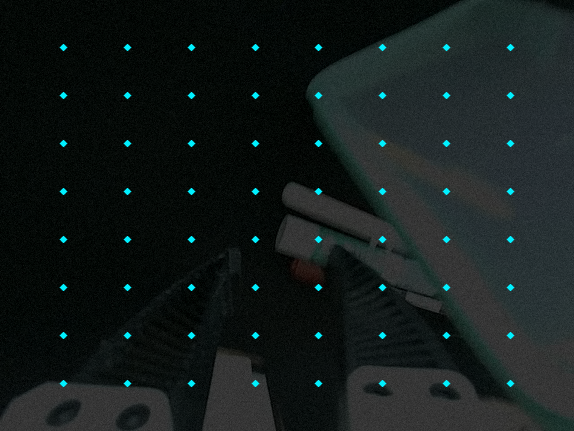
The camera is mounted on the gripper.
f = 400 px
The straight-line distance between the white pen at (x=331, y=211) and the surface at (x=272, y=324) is 8.4 cm.
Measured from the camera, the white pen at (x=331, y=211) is 26.7 cm away.
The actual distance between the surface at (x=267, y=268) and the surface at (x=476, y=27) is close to 20.6 cm.
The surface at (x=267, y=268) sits 26.8 cm from the camera.
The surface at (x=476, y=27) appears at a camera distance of 26.2 cm.
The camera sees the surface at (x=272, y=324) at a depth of 26.5 cm.
